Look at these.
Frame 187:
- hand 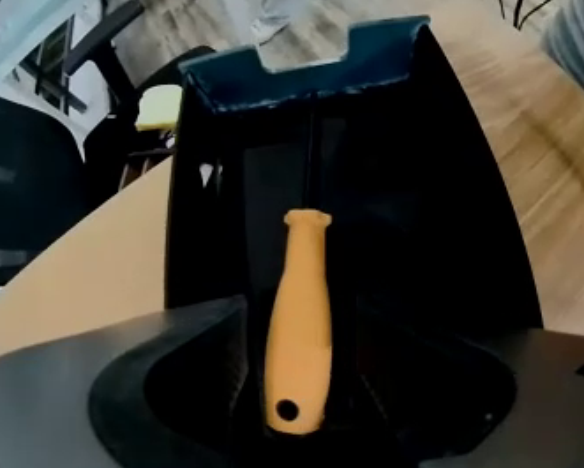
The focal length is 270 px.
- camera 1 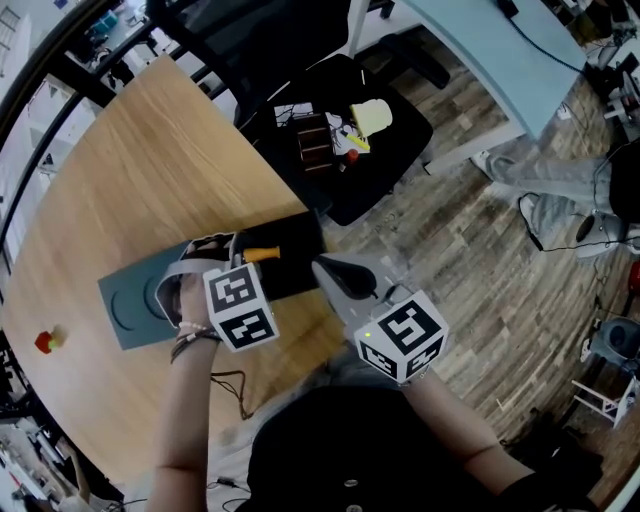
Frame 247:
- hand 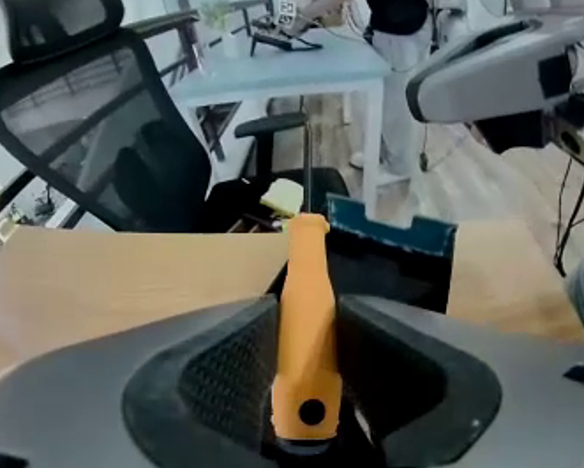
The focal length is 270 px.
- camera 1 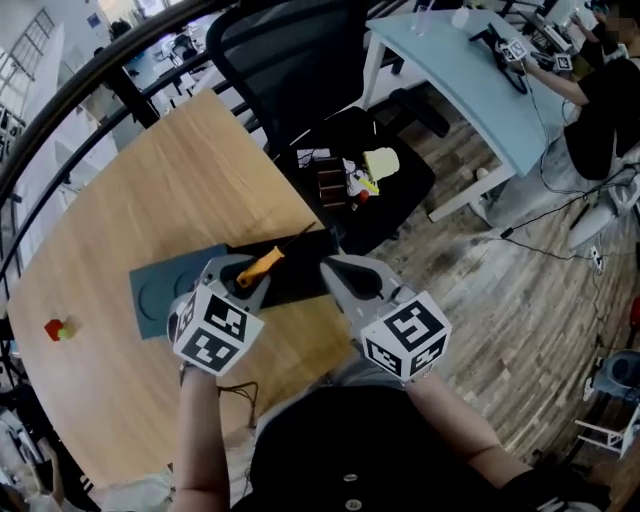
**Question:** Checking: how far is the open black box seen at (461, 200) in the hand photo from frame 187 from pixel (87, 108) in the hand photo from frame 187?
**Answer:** 164.3 centimetres

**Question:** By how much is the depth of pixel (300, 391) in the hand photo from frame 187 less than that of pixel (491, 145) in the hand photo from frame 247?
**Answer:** 4.8 centimetres

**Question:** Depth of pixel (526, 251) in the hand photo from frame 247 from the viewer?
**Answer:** 23.5 centimetres

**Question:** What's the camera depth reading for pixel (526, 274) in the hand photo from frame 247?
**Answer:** 22.0 centimetres

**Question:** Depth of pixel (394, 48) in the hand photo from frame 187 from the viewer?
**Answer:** 11.1 centimetres

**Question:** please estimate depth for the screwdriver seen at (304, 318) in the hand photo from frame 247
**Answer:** 11.7 centimetres

